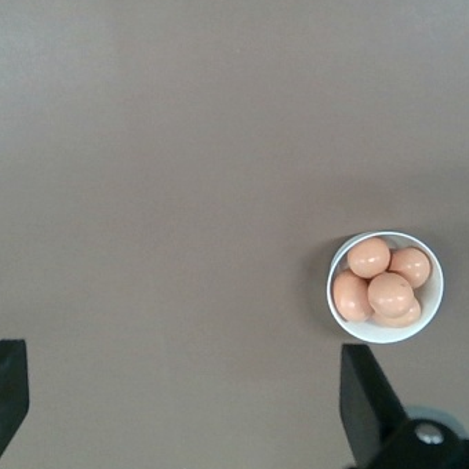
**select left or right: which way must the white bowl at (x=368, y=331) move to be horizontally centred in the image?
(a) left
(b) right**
(a) left

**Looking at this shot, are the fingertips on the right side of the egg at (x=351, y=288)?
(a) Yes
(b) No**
(b) No

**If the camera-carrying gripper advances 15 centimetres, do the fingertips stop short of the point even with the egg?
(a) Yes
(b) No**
(a) Yes

